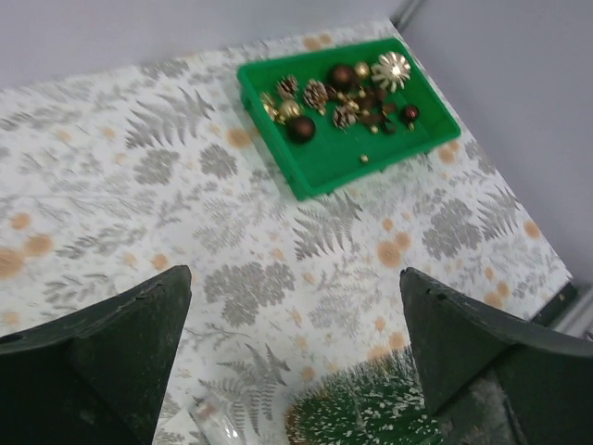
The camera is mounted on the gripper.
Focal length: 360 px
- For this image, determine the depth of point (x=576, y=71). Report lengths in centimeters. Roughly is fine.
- It's 64 centimeters away.
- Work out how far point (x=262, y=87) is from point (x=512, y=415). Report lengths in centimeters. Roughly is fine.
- roughly 64 centimeters
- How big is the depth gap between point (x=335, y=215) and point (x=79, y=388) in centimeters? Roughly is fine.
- 53 centimeters behind.
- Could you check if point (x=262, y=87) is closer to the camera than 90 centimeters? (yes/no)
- Yes
